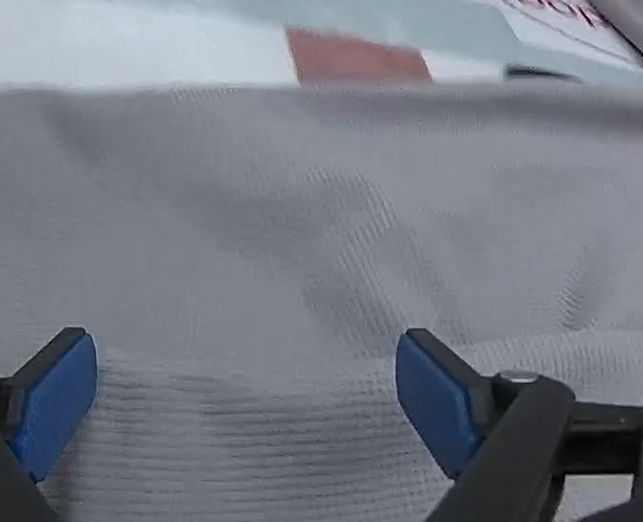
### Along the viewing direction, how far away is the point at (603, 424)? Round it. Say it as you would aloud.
ten centimetres

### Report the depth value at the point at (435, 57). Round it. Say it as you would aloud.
thirty-four centimetres

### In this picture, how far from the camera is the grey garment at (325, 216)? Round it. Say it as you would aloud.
twenty-four centimetres

